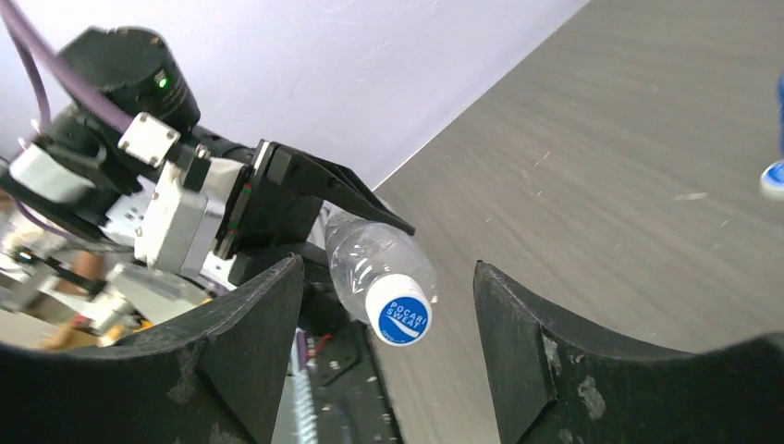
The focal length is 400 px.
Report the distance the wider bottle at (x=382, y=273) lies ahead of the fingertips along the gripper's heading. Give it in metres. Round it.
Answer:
Measured along the approach axis, the fingertips are short of the wider bottle at (x=382, y=273) by 0.04 metres.
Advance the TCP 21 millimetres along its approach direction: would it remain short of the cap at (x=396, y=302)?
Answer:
Nope
